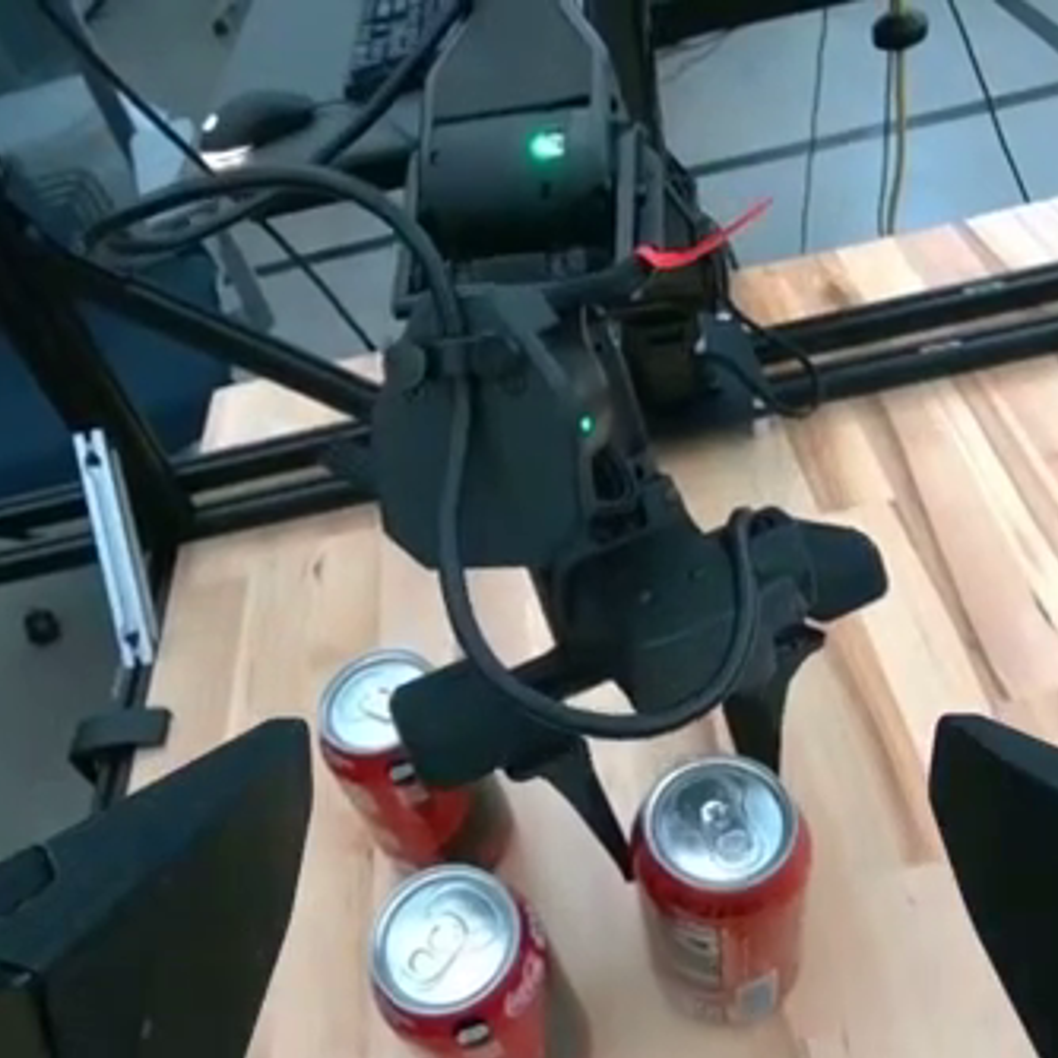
Question: Would the canned beverage at column 717, row 841 mostly fit inside a crop of the image's right half?
Answer: yes

Question: A curtain drawn sideways across the camera's view hides the canned beverage at column 717, row 841 sooner than the can at column 476, row 1002. Was it drawn from the right or left?
Answer: right

